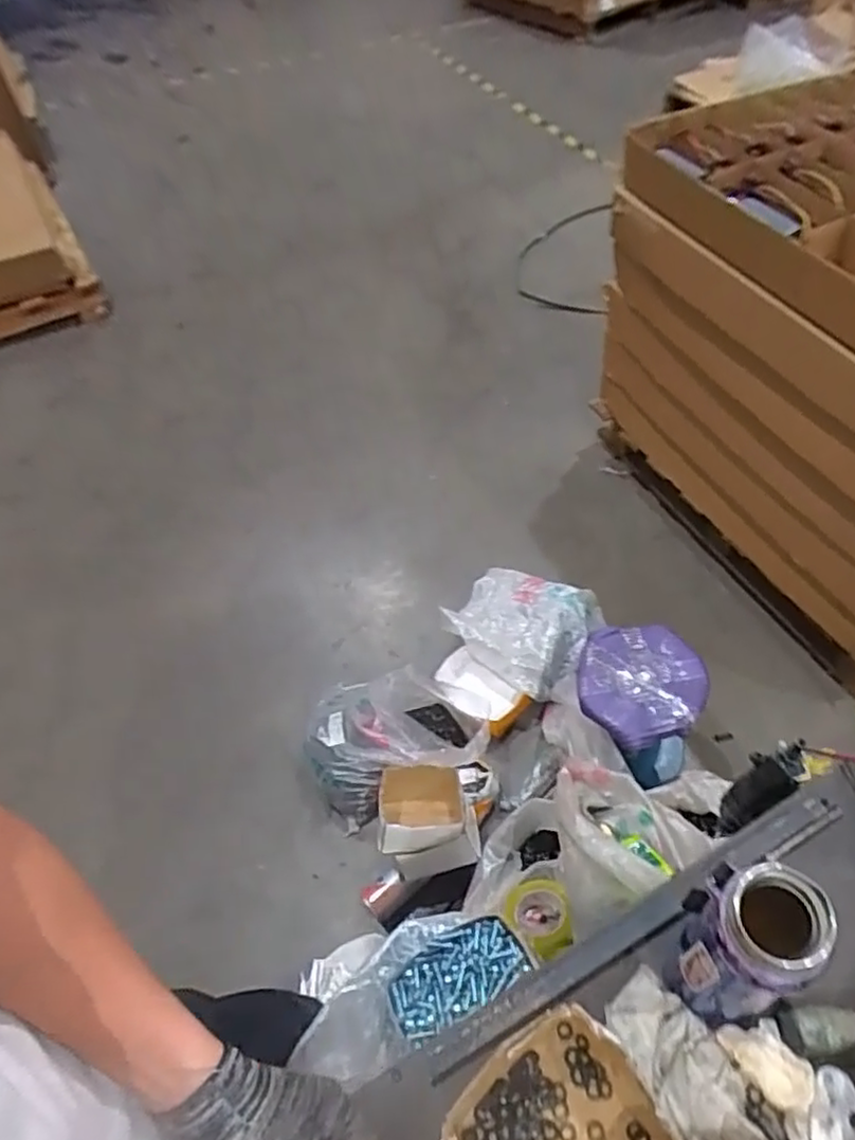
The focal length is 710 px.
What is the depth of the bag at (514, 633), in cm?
153.0
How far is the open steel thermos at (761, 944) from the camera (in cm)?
52.7
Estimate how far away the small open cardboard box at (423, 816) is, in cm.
124.0
